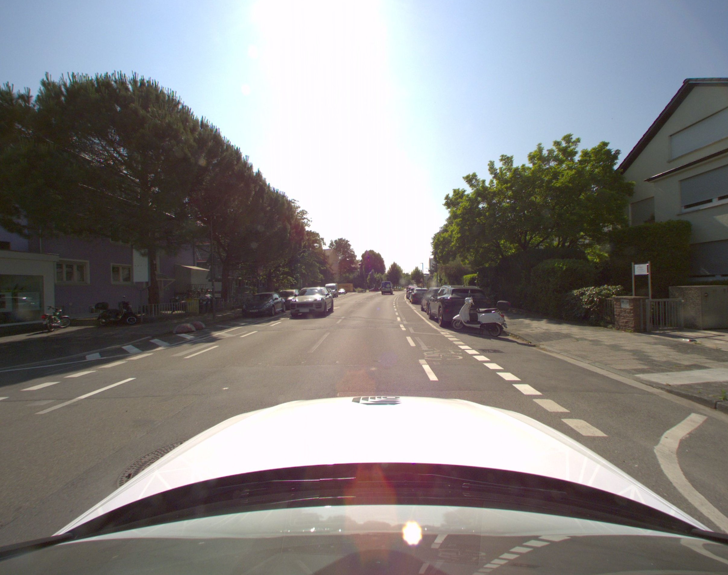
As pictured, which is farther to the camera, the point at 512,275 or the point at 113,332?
the point at 512,275

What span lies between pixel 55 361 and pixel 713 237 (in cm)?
2223

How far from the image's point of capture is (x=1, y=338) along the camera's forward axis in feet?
39.7

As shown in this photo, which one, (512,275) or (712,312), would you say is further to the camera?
(512,275)

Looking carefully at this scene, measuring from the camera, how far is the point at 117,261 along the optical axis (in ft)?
66.1

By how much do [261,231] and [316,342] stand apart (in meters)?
14.4

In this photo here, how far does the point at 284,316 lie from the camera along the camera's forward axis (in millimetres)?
17189

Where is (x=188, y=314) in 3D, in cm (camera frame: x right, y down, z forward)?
(-1058, 159, 1790)

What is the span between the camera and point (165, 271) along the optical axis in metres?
24.8

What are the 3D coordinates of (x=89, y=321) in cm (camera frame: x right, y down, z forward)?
(-1392, 170, 1524)

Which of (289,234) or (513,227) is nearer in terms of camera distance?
(513,227)

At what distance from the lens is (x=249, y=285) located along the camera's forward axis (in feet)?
137

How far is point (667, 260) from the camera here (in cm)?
1156

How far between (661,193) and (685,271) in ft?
13.1

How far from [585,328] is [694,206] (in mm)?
8782

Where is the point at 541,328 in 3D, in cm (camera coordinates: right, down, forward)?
(600, 136, 975)

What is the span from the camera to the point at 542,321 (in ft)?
36.5

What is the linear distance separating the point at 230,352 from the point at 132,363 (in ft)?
6.43

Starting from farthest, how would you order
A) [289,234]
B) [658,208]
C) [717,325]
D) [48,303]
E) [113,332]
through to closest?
[289,234]
[48,303]
[658,208]
[113,332]
[717,325]

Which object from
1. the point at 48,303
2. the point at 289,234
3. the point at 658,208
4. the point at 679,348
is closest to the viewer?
the point at 679,348

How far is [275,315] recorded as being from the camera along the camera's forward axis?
17.9 metres

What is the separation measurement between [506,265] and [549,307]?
15.7 ft

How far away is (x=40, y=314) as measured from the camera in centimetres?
1475
